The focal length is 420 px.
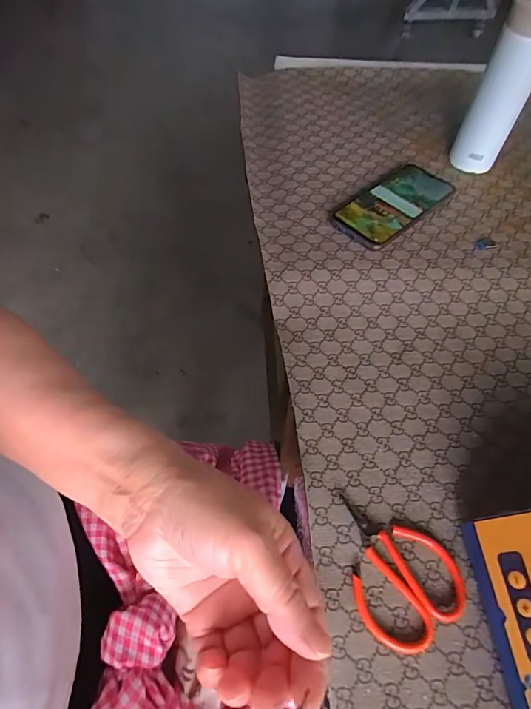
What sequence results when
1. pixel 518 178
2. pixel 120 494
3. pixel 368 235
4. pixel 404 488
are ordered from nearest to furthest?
pixel 120 494, pixel 404 488, pixel 368 235, pixel 518 178

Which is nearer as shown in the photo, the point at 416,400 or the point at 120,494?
the point at 120,494

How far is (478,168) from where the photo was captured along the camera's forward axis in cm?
52.1

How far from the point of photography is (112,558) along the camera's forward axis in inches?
11.61

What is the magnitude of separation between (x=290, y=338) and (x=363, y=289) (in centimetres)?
9.4

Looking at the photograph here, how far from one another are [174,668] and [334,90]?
2.243 feet

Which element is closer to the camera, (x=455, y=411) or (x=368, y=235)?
(x=455, y=411)

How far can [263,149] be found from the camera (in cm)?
52.9

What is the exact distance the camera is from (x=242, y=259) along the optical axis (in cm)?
134.8

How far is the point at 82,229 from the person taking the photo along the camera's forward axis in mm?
1332

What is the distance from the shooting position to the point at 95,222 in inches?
57.30

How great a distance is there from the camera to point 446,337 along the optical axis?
40.7cm

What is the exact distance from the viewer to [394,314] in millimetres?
414

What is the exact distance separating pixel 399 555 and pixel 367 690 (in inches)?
3.37

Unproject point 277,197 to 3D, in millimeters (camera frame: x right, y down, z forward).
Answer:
(14, -181, 481)

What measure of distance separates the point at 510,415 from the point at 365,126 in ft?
1.37

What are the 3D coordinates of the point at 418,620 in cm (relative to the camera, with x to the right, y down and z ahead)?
(10.6, 18.4, 28.8)

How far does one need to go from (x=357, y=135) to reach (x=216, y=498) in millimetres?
525

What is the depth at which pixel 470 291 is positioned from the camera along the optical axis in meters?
0.43

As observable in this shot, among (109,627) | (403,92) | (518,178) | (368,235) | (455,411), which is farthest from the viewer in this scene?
(403,92)

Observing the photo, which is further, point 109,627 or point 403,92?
point 403,92

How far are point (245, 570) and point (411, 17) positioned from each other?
2645 millimetres

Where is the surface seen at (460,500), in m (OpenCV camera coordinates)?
(0.155, 0.116, 0.331)
